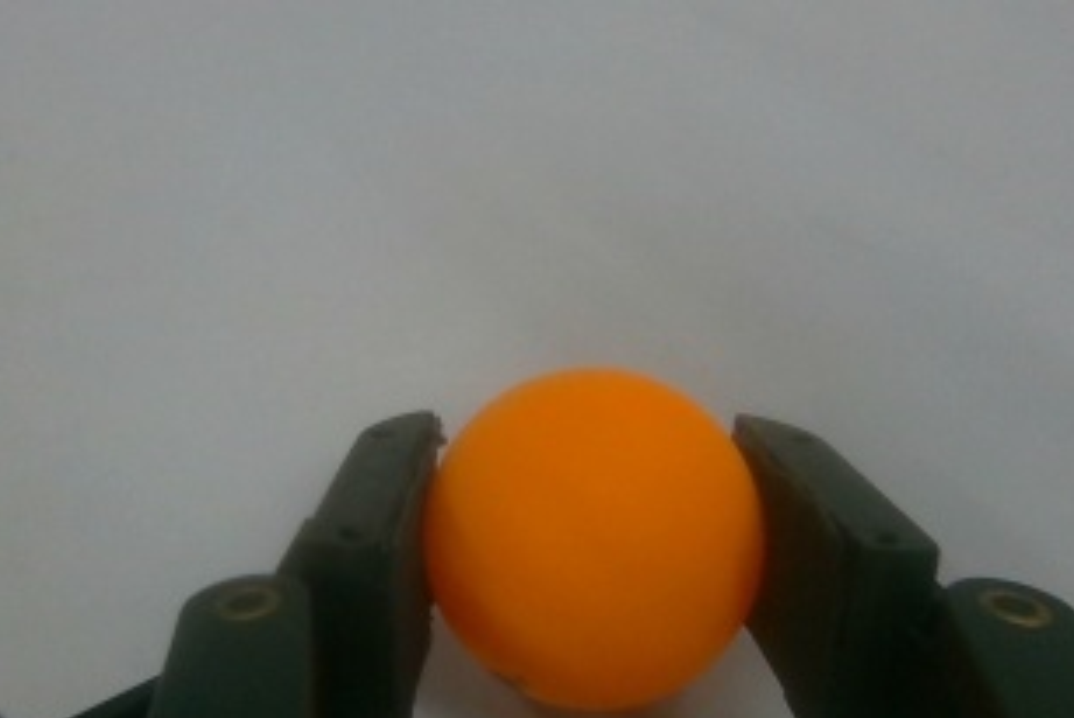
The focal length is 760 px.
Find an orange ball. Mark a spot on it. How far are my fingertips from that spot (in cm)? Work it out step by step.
Where the fingertips would meet: pixel (573, 464), depth ≈ 11.2 cm
Orange ball: pixel (592, 502), depth ≈ 7.5 cm
Forward = object depth - fingertip depth = 7.5 - 11.2 = -3.7 cm
Right of the fingertips ≈ -0.1 cm
Down from the fingertips ≈ 0.2 cm
Total distance = √(forward² + right² + down²) = √((-3.7)² + (-0.1)² + 0.2²) = 3.7 cm
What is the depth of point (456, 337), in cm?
13.7
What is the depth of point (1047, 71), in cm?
16.7
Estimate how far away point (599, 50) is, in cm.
16.7
